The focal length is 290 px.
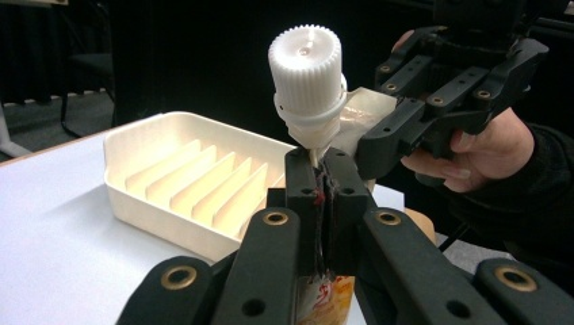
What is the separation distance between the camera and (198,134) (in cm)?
39.0

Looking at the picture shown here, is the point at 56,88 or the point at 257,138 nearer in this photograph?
the point at 257,138

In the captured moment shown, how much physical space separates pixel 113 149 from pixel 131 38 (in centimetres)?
115.0

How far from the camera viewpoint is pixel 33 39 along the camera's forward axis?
5.721ft

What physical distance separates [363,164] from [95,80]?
2.581 meters

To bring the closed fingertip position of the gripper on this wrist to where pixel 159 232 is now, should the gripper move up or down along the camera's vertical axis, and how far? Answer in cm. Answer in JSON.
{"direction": "down", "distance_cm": 6.4}

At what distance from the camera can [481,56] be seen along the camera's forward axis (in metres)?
0.162

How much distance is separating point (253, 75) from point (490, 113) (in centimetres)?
96.8

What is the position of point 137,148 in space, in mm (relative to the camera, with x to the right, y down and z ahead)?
(-173, -17, 338)

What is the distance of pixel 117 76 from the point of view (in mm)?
1288

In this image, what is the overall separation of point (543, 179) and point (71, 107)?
2363 mm

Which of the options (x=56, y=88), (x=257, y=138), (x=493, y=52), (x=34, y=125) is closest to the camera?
(x=493, y=52)

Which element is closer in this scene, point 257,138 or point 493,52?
point 493,52

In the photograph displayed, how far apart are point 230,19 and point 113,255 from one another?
93.9 centimetres

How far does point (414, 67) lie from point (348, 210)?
135 millimetres

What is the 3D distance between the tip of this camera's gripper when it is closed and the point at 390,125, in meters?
0.045

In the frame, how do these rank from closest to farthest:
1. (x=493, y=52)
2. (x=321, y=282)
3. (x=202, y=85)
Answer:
(x=321, y=282) → (x=493, y=52) → (x=202, y=85)

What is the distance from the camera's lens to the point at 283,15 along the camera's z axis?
94.1 cm

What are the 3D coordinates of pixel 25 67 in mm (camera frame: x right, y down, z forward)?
(-1608, -587, 1789)

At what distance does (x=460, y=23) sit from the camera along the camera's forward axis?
17.6 cm

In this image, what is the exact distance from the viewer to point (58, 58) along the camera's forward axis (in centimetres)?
188.2

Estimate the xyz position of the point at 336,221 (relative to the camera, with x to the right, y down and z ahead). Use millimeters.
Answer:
(13, 15, 75)

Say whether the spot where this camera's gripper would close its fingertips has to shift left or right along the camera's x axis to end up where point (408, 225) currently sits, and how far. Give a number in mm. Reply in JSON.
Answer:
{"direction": "right", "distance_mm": 18}

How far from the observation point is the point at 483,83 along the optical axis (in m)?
0.149

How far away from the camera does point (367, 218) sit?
2.70 inches

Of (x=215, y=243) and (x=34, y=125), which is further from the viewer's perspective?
(x=34, y=125)

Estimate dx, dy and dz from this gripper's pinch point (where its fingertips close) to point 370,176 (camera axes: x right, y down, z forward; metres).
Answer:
(0.027, -0.001, 0.015)
